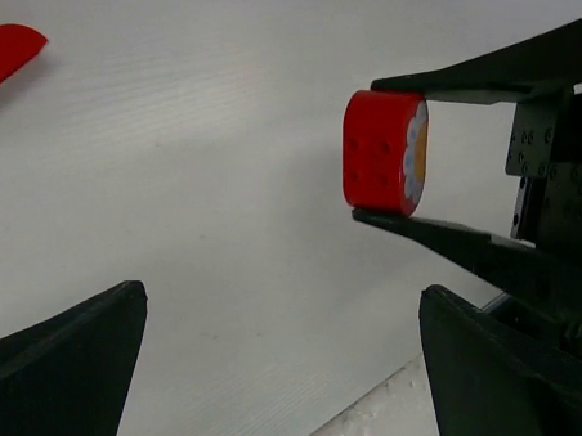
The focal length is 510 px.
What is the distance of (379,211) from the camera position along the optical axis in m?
0.263

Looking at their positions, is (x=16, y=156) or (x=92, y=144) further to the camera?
(x=92, y=144)

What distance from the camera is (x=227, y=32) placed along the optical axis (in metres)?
0.350

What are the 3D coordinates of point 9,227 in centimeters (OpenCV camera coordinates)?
(-15.7, 0.5, 28.1)

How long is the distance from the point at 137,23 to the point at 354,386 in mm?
330

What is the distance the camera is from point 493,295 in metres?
0.546

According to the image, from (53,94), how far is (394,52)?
11.08 inches

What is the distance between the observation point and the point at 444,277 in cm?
49.7

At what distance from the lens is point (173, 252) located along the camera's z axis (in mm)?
336

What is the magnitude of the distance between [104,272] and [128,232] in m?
0.028

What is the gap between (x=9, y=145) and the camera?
0.279 metres

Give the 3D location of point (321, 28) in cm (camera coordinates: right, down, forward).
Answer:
(2.4, -14.7, 39.5)

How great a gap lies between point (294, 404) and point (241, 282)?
11.5 cm

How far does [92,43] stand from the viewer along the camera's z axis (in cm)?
30.1

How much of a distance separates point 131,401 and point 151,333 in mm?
46

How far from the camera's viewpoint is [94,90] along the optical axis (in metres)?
0.303

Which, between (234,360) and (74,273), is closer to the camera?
(74,273)

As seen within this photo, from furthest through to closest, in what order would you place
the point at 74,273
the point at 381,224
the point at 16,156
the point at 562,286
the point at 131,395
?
the point at 131,395 > the point at 74,273 > the point at 16,156 > the point at 381,224 > the point at 562,286

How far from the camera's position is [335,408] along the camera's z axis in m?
0.425

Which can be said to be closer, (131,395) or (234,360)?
(131,395)

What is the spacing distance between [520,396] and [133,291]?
0.102 metres

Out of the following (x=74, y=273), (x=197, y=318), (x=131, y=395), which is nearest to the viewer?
(x=74, y=273)

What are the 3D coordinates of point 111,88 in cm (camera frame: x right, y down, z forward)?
(-10.9, -7.9, 30.8)
